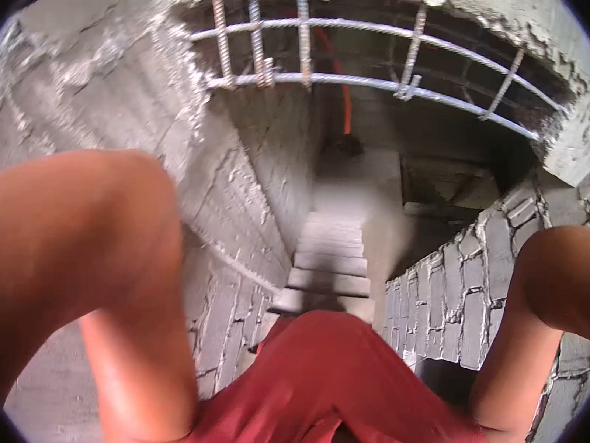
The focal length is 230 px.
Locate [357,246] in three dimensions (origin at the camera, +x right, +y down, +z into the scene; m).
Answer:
(0.647, 0.262, 2.254)

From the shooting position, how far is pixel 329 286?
1.720m

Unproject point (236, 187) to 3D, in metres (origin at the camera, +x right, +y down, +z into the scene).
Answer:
(-0.168, -0.097, 0.629)

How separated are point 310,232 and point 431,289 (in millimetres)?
1409

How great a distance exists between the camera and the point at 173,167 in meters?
0.328

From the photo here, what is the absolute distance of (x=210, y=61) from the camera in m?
0.319

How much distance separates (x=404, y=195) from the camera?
3.273m

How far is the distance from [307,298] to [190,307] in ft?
4.033

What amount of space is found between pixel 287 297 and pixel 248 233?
936 millimetres

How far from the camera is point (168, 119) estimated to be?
28.4cm

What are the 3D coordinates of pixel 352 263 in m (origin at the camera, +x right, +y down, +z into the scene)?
(0.508, 0.372, 1.948)

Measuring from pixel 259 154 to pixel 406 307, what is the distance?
1.764 m

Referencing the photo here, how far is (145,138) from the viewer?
247 mm

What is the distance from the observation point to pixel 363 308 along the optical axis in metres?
1.586

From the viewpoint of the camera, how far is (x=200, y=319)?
0.610 m

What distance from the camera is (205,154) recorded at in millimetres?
445
